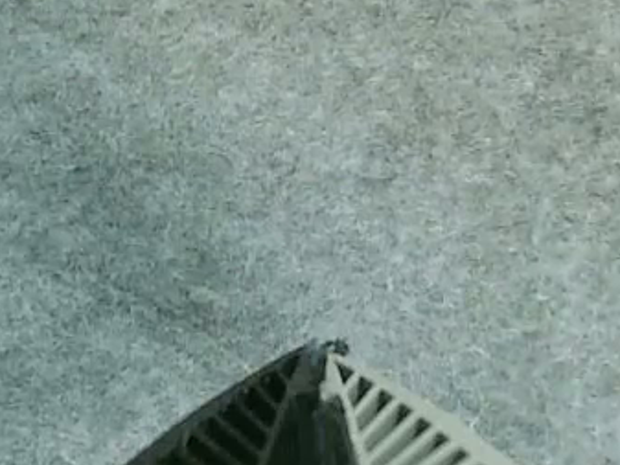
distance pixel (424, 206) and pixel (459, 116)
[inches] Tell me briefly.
Looks like 1.1 in.

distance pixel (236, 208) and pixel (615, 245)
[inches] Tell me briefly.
Looks like 3.8 in.

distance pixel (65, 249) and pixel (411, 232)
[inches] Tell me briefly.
Looks like 3.4 in.

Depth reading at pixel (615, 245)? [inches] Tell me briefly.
Roughly 8.2 in.

